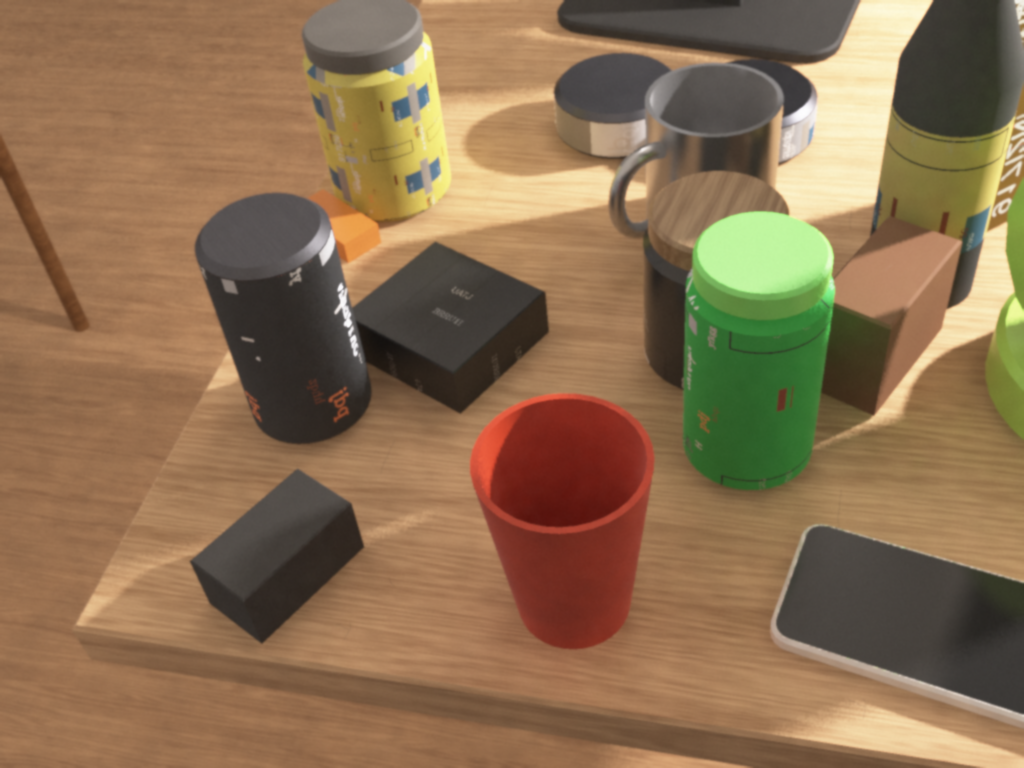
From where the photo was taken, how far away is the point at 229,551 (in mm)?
534

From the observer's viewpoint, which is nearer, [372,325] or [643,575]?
[643,575]

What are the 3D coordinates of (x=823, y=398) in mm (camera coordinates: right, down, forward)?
(164, 8, 616)

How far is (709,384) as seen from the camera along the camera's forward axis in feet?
1.75

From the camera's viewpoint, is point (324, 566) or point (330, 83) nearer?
point (324, 566)

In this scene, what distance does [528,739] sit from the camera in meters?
1.45

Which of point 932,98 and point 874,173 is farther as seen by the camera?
point 874,173

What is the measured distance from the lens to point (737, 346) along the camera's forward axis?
50.5 centimetres

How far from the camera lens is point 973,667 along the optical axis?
490mm

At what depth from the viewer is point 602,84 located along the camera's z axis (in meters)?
0.79

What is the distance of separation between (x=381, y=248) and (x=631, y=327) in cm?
17.5

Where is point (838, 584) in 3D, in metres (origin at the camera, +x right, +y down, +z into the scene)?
(0.146, 0.090, 0.525)

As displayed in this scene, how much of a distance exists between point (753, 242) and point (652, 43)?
422 millimetres

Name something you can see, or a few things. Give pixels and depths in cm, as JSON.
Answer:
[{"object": "block", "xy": [887, 311], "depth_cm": 56.6}, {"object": "can", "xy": [605, 103], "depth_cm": 76.9}]

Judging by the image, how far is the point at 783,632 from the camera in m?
0.51

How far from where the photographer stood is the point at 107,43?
111.02 inches

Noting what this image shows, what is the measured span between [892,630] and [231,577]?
0.955ft

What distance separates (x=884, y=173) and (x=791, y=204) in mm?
115
